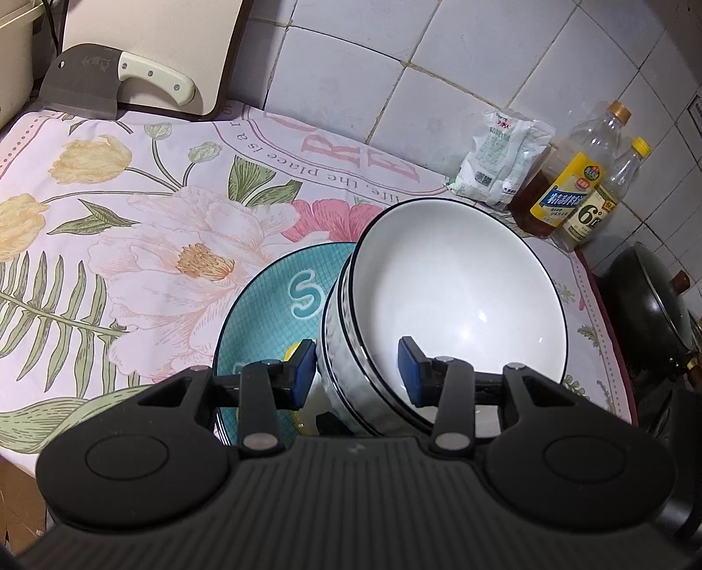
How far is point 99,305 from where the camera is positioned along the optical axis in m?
0.181

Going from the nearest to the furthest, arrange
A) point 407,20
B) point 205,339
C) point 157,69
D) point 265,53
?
point 205,339
point 157,69
point 407,20
point 265,53

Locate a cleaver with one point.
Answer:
(110, 79)

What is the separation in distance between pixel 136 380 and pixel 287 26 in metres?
0.387

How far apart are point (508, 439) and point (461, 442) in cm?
1.0

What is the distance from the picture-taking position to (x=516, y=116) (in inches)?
14.22

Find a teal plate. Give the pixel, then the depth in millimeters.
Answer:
[272,298], 198 millimeters

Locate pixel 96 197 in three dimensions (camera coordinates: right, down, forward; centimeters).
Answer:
(-23.4, -6.6, 22.4)

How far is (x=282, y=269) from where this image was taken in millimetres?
205

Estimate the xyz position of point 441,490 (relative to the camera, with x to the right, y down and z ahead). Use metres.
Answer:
(0.015, 0.038, 0.046)

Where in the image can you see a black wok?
[650,298]

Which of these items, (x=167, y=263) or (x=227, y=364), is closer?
(x=227, y=364)

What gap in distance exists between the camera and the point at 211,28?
0.253 m

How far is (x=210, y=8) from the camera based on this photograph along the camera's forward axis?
236 millimetres

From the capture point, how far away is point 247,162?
0.317m

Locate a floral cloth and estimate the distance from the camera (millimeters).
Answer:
(132, 219), 229 millimeters

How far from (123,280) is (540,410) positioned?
0.256m

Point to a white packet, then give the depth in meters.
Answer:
[500, 162], 0.391 meters

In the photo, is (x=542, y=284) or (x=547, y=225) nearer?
(x=542, y=284)

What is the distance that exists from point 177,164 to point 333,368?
0.874 feet

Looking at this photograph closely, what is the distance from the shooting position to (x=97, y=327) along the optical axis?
0.564ft

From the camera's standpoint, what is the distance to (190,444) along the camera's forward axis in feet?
0.178
